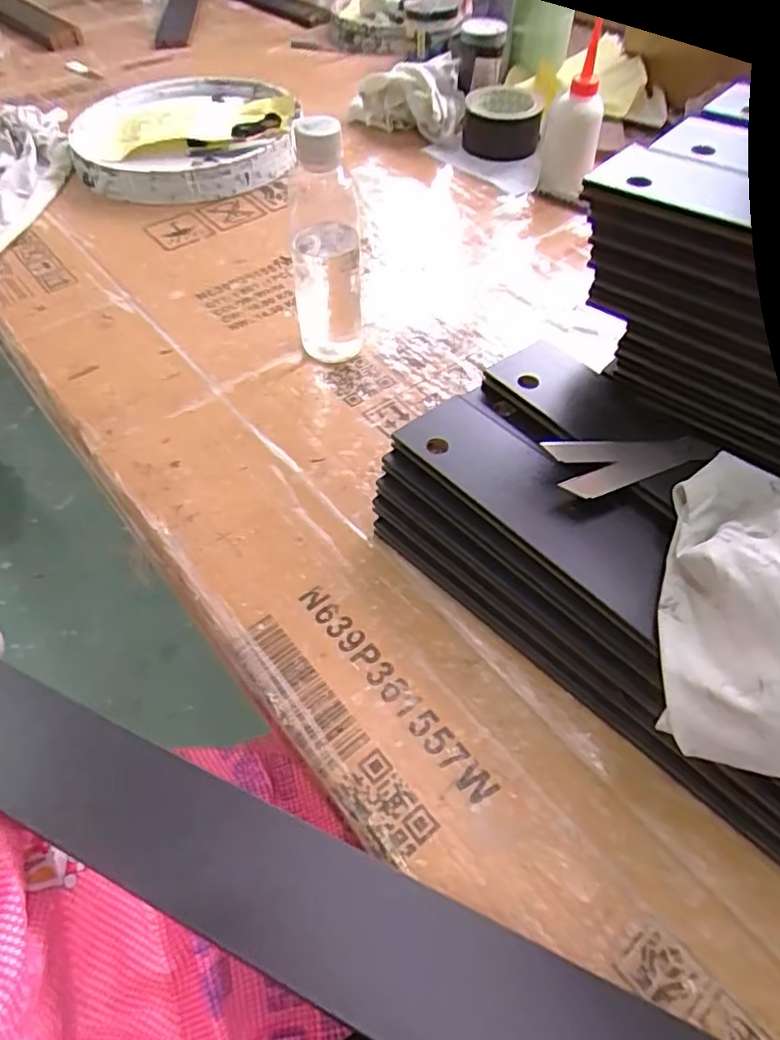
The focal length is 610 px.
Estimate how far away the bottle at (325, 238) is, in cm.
49.1
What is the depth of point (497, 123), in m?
0.73
